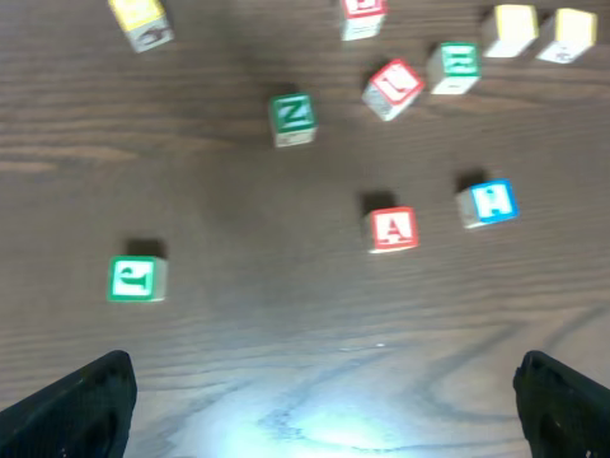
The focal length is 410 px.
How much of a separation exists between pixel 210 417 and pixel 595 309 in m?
0.322

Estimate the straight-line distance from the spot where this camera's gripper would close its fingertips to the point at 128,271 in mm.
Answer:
224

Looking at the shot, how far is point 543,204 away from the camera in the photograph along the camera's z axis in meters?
0.343

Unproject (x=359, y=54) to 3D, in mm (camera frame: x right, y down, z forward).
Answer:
(46, -149, 349)

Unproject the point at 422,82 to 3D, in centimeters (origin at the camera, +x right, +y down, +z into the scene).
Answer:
(10.1, -12.6, 35.0)

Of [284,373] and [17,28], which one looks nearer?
[284,373]

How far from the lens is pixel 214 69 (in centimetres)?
33.9

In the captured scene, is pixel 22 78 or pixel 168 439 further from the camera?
pixel 22 78

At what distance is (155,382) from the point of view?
0.304 meters

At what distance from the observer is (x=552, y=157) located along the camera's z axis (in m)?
0.349

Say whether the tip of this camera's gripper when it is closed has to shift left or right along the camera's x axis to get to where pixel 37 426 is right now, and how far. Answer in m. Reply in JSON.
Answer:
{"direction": "left", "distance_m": 0.047}

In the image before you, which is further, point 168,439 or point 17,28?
point 17,28

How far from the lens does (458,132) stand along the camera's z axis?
0.346 metres

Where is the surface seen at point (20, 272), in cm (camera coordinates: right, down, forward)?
(-20.7, 3.2, 30.7)

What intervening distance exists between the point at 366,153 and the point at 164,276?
18.4cm

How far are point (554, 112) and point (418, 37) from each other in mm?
138

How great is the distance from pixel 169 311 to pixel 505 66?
0.349 m

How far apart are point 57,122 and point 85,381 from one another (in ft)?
1.002

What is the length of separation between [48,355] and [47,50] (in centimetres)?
23.5

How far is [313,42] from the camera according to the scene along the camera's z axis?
348 millimetres

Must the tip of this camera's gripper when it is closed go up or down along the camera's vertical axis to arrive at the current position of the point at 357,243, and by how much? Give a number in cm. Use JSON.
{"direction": "up", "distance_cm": 2.2}

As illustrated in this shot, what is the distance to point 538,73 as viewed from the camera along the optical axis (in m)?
0.359

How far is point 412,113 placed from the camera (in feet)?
1.134

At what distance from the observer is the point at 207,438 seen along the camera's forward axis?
0.301m

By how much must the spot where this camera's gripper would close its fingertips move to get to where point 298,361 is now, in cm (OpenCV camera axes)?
(-0.8, 6.7, 21.7)
